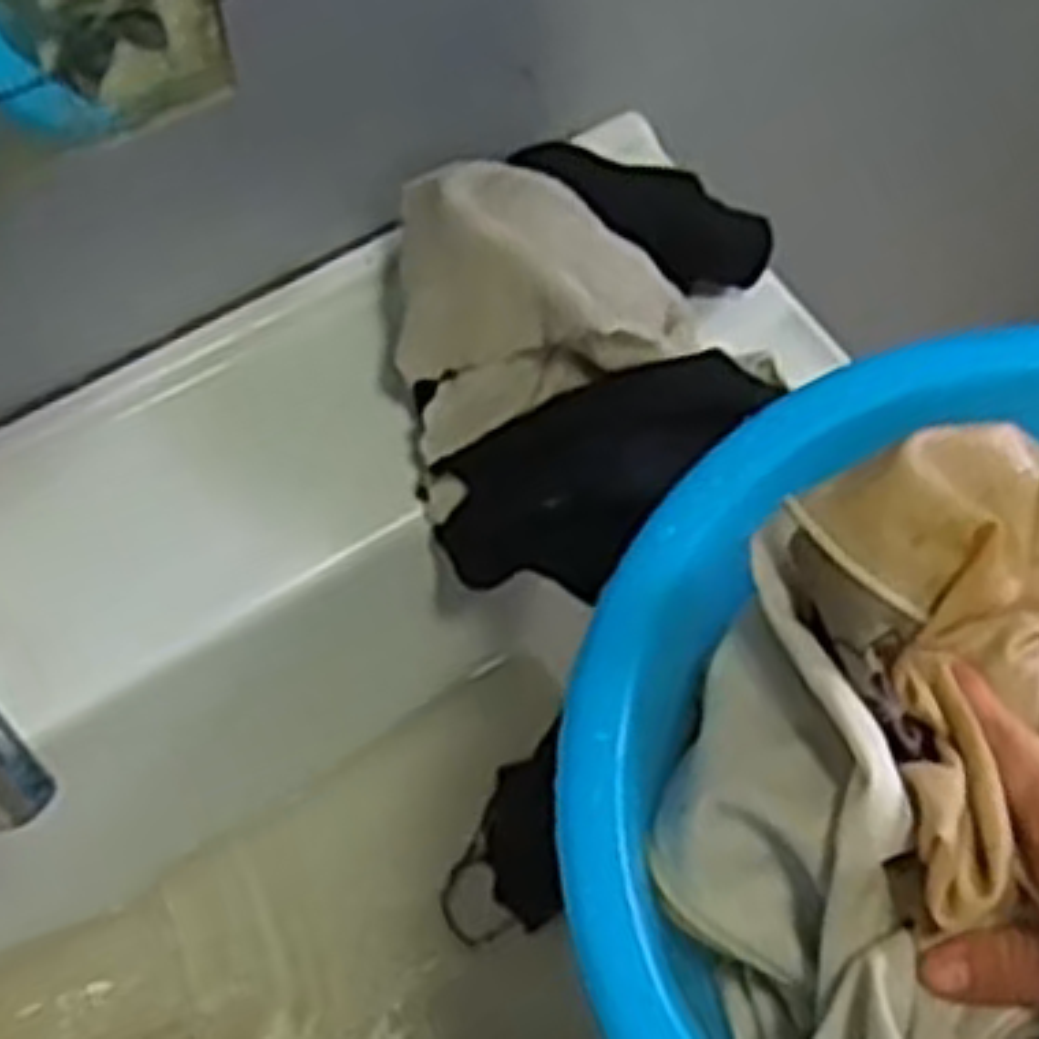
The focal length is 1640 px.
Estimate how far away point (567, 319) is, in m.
0.63
